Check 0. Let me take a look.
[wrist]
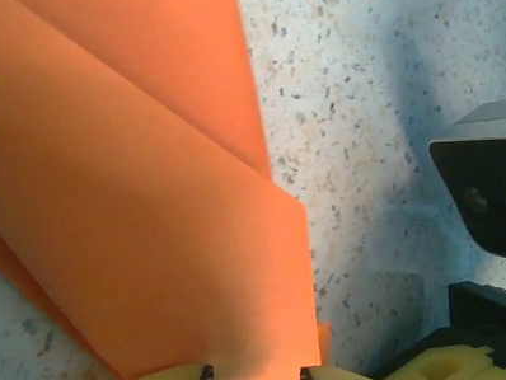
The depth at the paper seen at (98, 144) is 7.9 cm.
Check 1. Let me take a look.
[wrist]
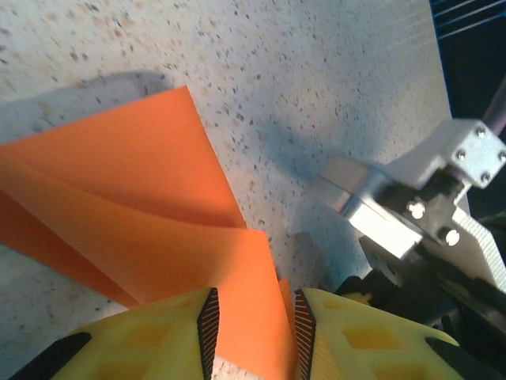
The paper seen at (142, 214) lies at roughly 10.5 cm from the camera.
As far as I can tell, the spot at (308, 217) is 18.1 cm from the camera.
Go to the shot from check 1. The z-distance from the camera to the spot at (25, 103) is 8.6 cm.
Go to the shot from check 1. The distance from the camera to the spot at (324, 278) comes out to 18.8 cm.
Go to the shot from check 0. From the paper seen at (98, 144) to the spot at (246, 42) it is 4.7 cm.
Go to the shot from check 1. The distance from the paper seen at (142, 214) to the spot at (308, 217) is 10.4 cm.
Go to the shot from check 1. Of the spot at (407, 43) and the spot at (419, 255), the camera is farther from the spot at (407, 43).
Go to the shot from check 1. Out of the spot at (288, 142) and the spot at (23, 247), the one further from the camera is the spot at (288, 142).
